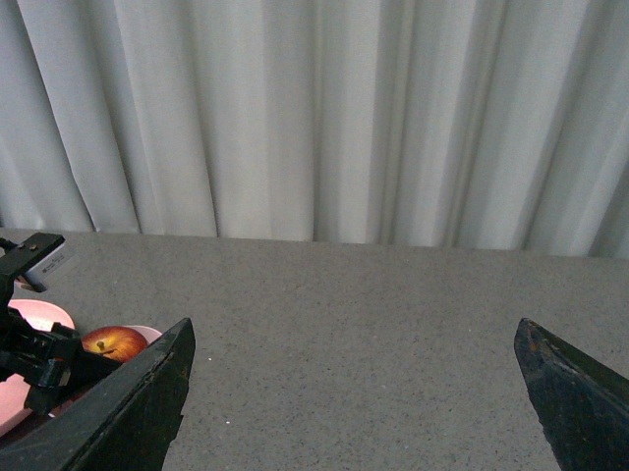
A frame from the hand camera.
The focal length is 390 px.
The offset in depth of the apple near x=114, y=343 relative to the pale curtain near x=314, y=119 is -21.5 centimetres.
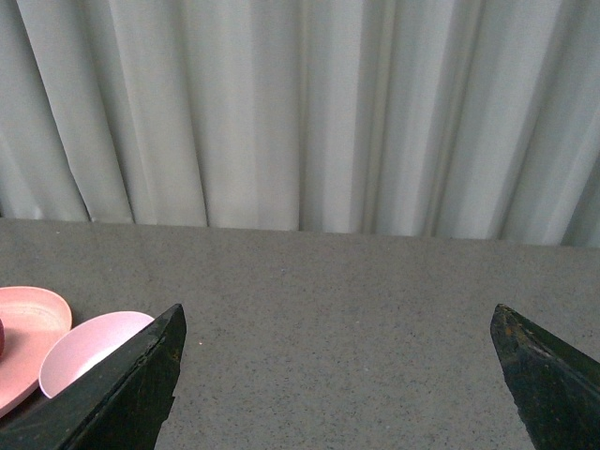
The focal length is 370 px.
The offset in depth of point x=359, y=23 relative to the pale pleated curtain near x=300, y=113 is -9.7 centimetres.
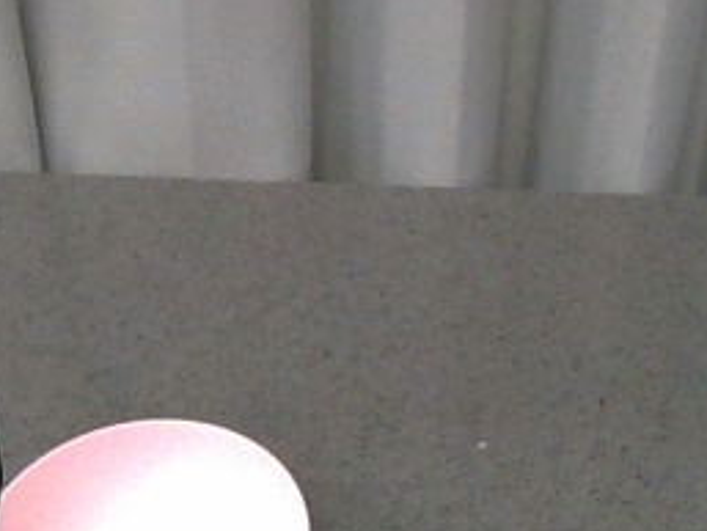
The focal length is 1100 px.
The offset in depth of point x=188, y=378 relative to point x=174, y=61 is -11.3 centimetres.
